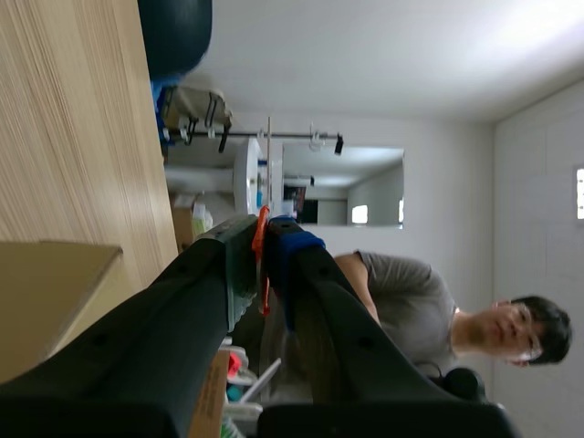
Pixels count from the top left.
Looking at the cardboard box seen at (46,292) and the white disc seen at (247,173), the camera sits closer to the cardboard box.
The range from the camera to point (444,180) is 2.7 m.
Relative to the camera, point (477,61) sits at a depth of 1.8 m.
The Euclidean distance from the white disc seen at (247,173) to the cardboard box seen at (46,292) measures 2.2 m.
The distance separating point (477,61) and point (444,180) is roughly 1.0 m.
The image puts point (495,119) at a depth of 2.6 m.
Looking through the camera, point (390,198) is about 2.8 m away.
Along the camera's viewing axis, point (163,23) is 0.5 m out.
